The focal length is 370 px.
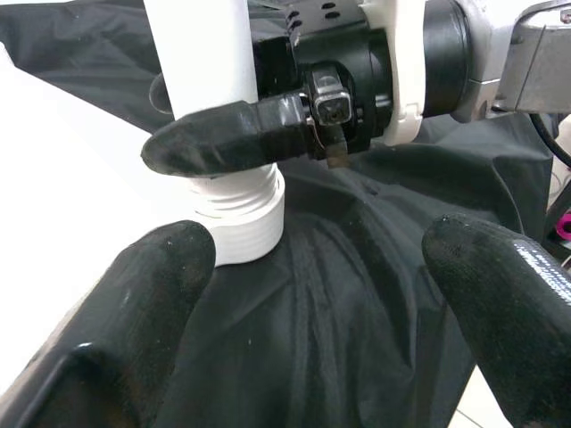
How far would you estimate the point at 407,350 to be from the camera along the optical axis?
0.170 metres

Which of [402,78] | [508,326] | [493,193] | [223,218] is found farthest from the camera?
[493,193]

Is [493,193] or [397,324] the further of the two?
[493,193]

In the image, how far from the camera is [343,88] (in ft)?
0.385

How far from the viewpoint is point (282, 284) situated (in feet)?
0.626

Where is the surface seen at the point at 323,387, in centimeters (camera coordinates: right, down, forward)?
(1.5, 7.6, 15.8)

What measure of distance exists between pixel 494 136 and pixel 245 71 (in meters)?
0.205

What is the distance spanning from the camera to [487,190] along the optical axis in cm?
23.5

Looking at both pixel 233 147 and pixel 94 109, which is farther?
pixel 94 109

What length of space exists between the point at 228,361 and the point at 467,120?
5.74 inches

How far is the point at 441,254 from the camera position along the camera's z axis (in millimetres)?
91

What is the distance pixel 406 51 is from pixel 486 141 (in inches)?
6.87

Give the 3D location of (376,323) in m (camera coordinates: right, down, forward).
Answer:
(0.044, 0.054, 0.178)

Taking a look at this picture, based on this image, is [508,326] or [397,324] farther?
[397,324]

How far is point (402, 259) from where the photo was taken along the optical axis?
0.201 meters

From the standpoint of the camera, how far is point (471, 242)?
7.9 cm

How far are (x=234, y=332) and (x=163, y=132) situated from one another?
0.100 metres

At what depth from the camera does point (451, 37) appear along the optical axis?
4.90 inches

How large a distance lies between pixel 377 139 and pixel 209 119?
0.067m

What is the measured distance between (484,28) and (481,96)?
0.024 metres

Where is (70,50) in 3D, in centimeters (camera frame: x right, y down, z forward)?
(-19.7, -14.8, 32.4)

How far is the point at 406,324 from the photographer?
0.178 meters

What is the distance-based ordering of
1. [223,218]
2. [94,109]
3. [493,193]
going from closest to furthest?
[223,218]
[493,193]
[94,109]
